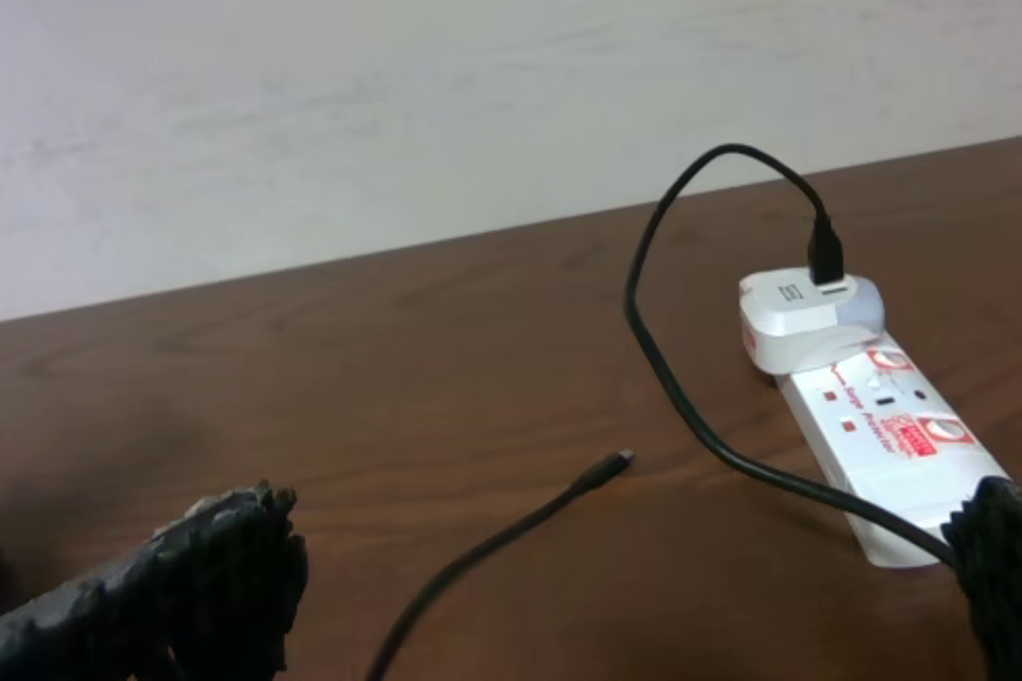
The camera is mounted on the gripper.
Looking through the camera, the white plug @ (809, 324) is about 13.0 inches away.
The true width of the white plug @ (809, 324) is 2.7 inches.
